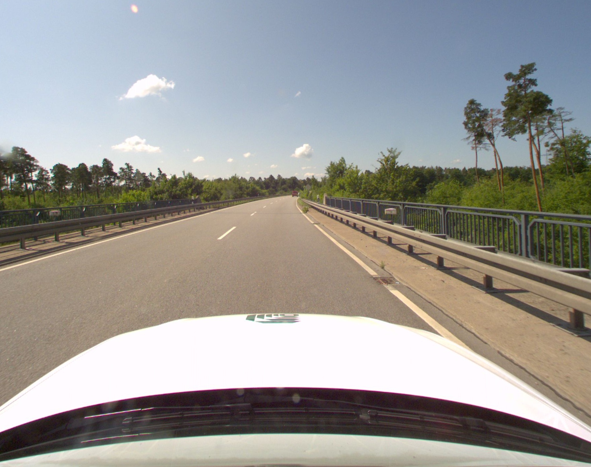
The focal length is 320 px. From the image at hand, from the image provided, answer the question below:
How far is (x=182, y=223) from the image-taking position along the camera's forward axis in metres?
16.9

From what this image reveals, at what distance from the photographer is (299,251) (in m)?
8.67

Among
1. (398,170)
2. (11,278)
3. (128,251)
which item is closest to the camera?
(11,278)

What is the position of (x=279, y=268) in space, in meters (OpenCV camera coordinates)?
(-0.35, 0.68, 6.71)

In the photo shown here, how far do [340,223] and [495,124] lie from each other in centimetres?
6284

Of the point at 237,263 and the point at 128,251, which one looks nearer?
the point at 237,263

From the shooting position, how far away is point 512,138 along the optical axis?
2114 inches

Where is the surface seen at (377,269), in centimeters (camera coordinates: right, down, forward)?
(159, 68, 671)

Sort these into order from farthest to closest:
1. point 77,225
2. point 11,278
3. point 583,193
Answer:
point 583,193
point 77,225
point 11,278

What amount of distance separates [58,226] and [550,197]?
49.8m

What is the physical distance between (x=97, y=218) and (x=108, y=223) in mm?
734

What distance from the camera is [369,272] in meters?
6.42

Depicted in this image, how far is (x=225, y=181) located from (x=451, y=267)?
63666mm

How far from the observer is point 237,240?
10481 mm

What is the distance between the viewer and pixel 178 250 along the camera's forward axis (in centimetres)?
866

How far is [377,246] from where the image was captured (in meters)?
8.79

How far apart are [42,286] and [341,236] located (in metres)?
8.16

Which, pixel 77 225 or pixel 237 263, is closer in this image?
pixel 237 263

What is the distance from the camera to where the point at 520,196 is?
43.4 metres

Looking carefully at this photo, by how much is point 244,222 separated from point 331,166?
31389mm

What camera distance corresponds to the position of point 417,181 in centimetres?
3272

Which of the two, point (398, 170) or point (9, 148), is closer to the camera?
point (398, 170)

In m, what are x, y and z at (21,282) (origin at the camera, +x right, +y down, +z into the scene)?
(-4.83, 0.85, 5.45)
